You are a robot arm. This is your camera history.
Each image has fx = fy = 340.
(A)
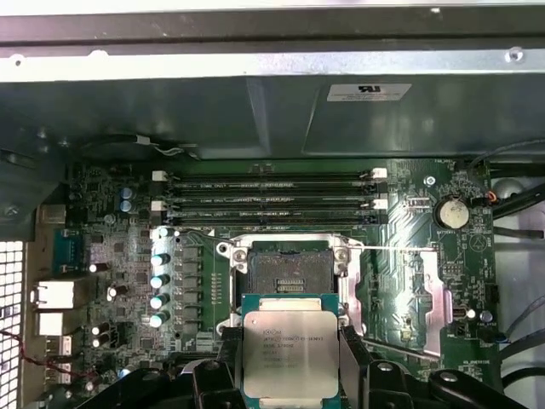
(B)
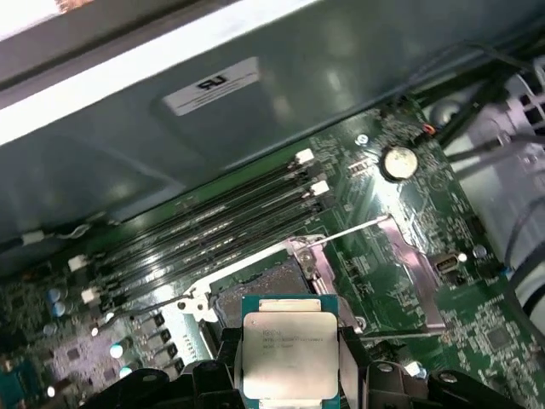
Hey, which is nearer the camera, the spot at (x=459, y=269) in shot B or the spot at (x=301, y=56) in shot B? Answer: spot at (x=301, y=56) in shot B
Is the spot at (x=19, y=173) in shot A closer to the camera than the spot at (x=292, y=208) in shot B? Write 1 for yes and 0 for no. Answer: 1
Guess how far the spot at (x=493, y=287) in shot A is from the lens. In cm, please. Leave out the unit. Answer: 22.7
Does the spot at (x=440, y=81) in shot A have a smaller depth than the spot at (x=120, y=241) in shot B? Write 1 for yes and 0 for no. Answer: 1
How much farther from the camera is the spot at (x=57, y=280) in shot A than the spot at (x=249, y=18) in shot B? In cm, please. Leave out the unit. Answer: 14.5
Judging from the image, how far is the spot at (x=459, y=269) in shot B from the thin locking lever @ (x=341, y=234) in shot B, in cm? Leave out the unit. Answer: 7.6
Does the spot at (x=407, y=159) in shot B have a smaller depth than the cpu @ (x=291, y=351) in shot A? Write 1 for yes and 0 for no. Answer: 0
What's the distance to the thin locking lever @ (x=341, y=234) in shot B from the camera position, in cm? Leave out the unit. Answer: 21.0
